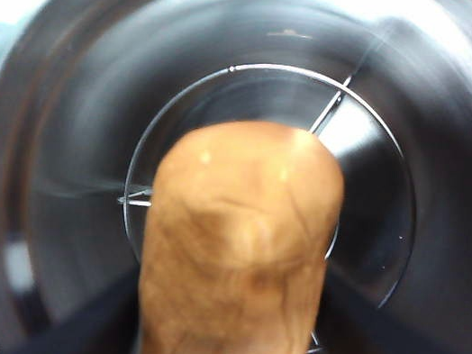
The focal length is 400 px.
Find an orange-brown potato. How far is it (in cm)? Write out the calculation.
Position in the image: (243, 213)
Edges: (143, 249), (324, 273)
Apparent size = √((324 − 143)² + (273 − 249)²) = 183 px
Real size ≈ 4.1 cm
Depth = focal length × real size ÷ apparent size = 400 × 4.1 ÷ 183 = 9.0 cm
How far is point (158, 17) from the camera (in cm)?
12.7
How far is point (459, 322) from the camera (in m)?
0.126
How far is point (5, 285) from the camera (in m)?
0.120
